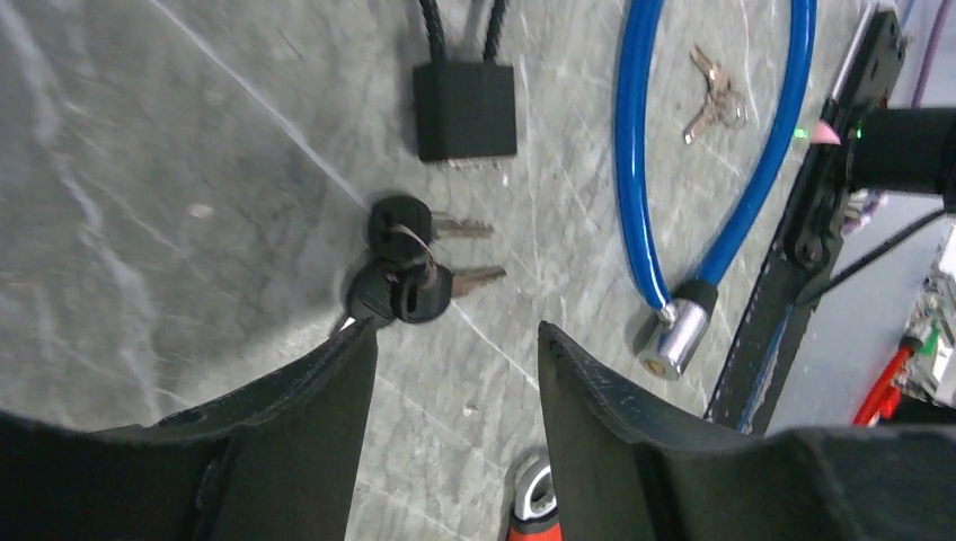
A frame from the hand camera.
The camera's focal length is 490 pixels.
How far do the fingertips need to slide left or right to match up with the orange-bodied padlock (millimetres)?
right: 32
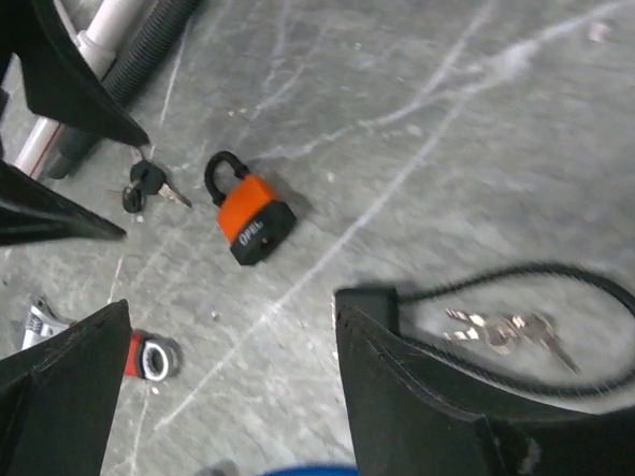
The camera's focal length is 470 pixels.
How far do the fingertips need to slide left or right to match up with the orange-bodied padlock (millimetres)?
right: 11
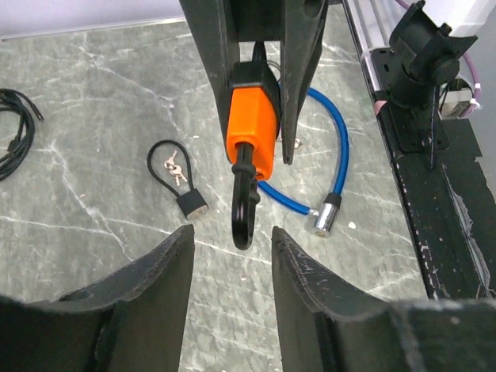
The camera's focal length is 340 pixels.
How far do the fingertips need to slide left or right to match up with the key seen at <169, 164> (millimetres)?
left: 112
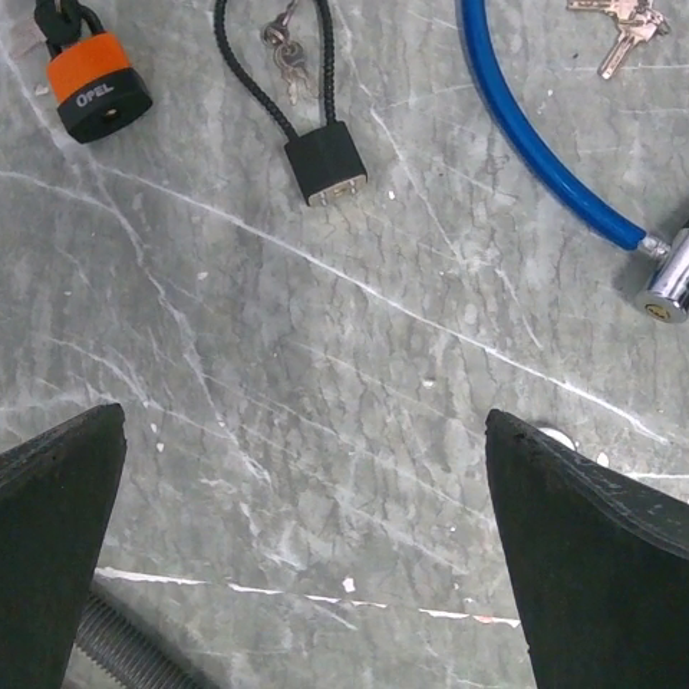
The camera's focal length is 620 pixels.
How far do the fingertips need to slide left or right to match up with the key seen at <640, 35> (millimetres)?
right: 162
